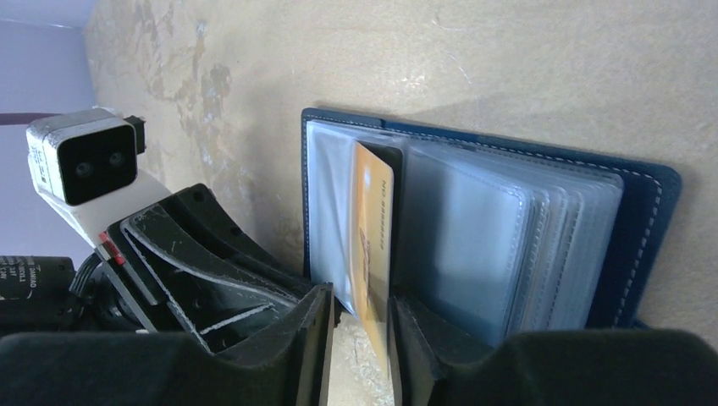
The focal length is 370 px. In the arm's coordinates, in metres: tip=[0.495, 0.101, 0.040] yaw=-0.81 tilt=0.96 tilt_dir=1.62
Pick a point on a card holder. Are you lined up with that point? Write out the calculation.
Card holder: at (649, 179)
Spot straight below the gripper: (364, 295)
Error right in the image ≈ 0.084 m
Error up in the image ≈ 0.051 m
Image right, in the arm's axes = (cos(yaw), sin(yaw)) = (cos(-0.81), sin(-0.81)) = (0.689, -0.724)
Image up, in the arm's axes = (-sin(yaw), cos(yaw)) = (0.724, 0.689)
Move = error right × image right + error up × image up = 0.084 × (0.689, -0.724) + 0.051 × (0.724, 0.689) = (0.095, -0.026) m
Goal = tip + move = (0.495, 0.101) + (0.095, -0.026) = (0.590, 0.075) m
Distance to move = √(0.095² + (-0.026)²) = 0.098 m
Lined up (within 0.02 m)? 0.098 ≥ 0.02, so no
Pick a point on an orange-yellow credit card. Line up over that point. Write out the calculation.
Orange-yellow credit card: at (370, 223)
Spot straight below the gripper: (364, 295)
Error right in the image ≈ 0.005 m
Error up in the image ≈ 0.031 m
Image right, in the arm's axes = (cos(yaw), sin(yaw)) = (cos(-0.81), sin(-0.81)) = (0.689, -0.724)
Image up, in the arm's axes = (-sin(yaw), cos(yaw)) = (0.724, 0.689)
Move = error right × image right + error up × image up = 0.005 × (0.689, -0.724) + 0.031 × (0.724, 0.689) = (0.026, 0.018) m
Goal = tip + move = (0.495, 0.101) + (0.026, 0.018) = (0.521, 0.119) m
Distance to move = √(0.026² + 0.018²) = 0.032 m
Already lined up (within 0.02 m)? 0.032 ≥ 0.02, so no
